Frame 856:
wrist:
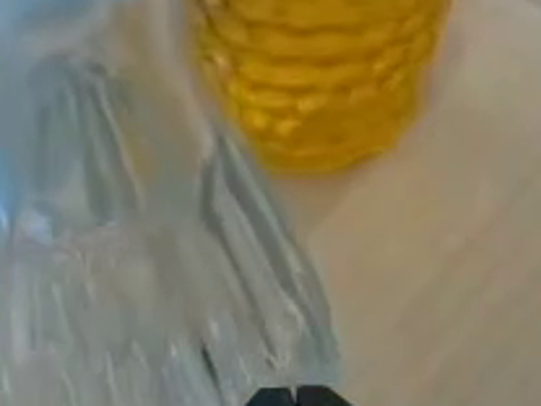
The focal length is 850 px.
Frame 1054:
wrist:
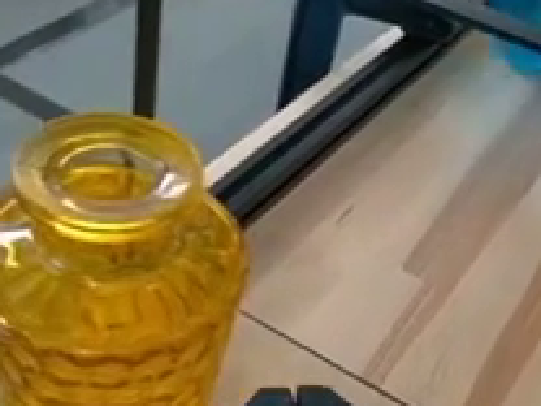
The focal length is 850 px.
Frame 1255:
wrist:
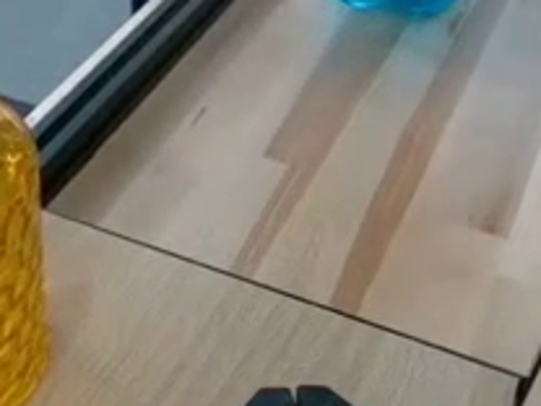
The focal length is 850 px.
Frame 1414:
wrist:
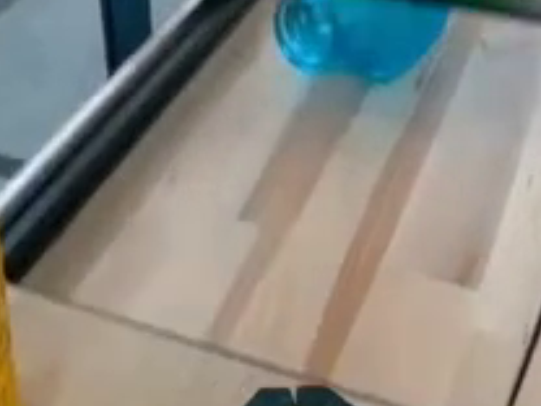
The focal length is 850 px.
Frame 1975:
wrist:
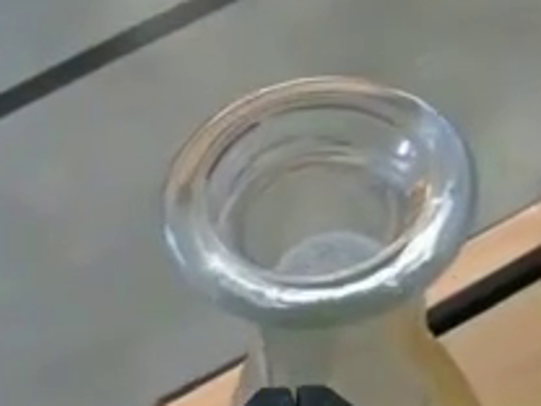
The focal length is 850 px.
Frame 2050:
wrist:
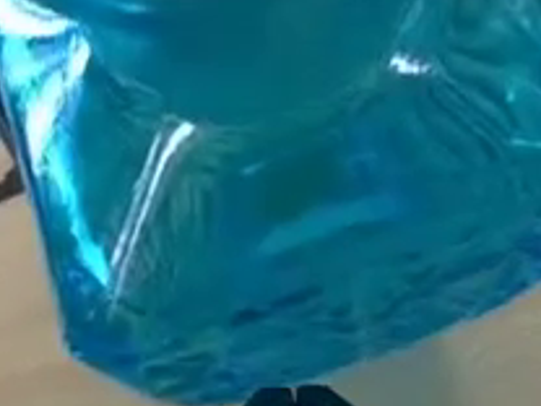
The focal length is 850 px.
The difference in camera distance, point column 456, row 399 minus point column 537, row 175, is 7.7 centimetres.
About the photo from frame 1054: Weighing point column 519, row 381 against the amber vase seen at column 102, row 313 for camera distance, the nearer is the amber vase seen at column 102, row 313.
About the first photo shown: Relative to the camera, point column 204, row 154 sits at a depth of 20.4 centimetres.
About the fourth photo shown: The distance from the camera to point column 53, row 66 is 219.3 centimetres.
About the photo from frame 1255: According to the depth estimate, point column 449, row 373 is 24.9 centimetres from the camera.
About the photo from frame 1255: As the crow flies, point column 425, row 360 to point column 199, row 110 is 20.6 centimetres.
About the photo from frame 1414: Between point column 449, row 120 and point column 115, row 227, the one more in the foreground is point column 115, row 227.
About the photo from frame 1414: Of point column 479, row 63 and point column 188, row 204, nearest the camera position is point column 188, row 204.
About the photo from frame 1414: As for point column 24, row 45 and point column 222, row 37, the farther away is point column 24, row 45.
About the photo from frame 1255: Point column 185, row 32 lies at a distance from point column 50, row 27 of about 178.0 centimetres.
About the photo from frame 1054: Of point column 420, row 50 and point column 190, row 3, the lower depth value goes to point column 420, row 50.
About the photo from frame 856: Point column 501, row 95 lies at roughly 22.9 centimetres from the camera.
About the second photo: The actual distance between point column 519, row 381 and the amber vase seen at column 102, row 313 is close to 22.1 centimetres.
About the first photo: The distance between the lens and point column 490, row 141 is 21.9 centimetres.
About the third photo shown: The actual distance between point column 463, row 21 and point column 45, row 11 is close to 187.5 centimetres.
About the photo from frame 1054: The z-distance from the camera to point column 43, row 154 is 19.9 centimetres.
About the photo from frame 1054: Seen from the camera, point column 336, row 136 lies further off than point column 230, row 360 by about 18.6 centimetres.
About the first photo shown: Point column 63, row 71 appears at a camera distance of 20.2 centimetres.
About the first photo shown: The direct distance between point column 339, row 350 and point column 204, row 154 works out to 5.7 centimetres.
